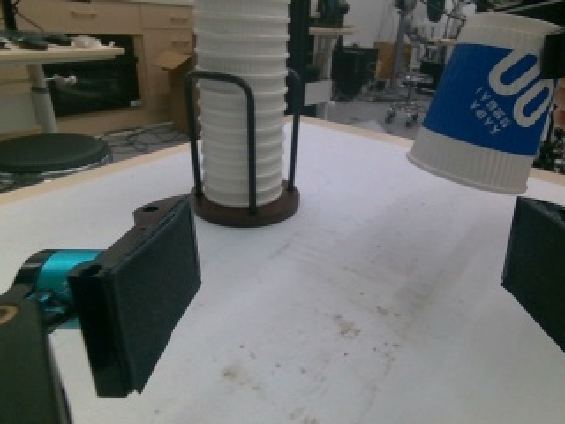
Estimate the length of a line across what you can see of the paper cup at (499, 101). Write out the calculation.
Actual span ≈ 6.4 cm
Edge pixels: (442, 81), (548, 118)
Apparent span = √((548 − 442)² + (118 − 81)²) = 112 px
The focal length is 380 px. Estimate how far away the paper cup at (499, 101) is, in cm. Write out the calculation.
Distance = focal length × actual span / apparent span = 380 × 6.4 / 112 = 21.7 cm
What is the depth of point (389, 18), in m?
4.45
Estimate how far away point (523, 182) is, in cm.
22.7
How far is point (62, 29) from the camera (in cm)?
214.1
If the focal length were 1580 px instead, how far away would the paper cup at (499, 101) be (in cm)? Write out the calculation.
Distance = focal length × actual span / apparent span = 1580 × 6.4 / 112 = 90.3 cm
